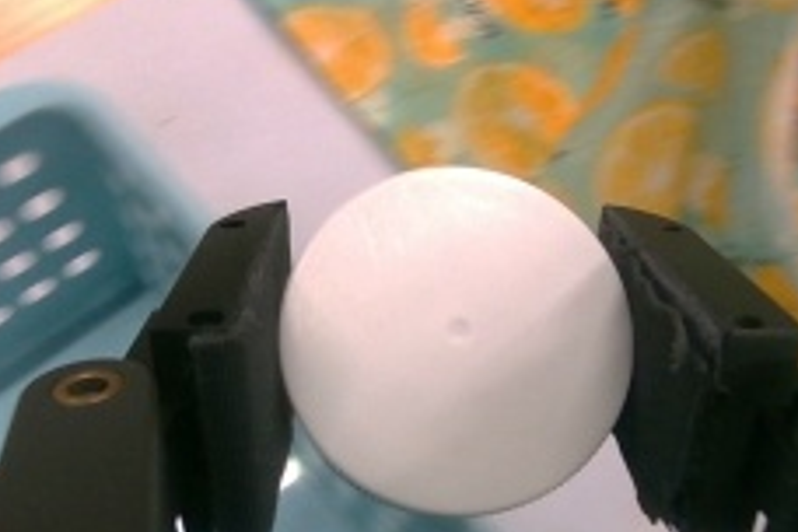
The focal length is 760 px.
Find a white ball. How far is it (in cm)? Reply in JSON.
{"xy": [449, 337], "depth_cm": 7.8}
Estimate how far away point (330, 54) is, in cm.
28.5
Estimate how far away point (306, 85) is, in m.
0.289
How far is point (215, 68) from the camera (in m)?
0.290
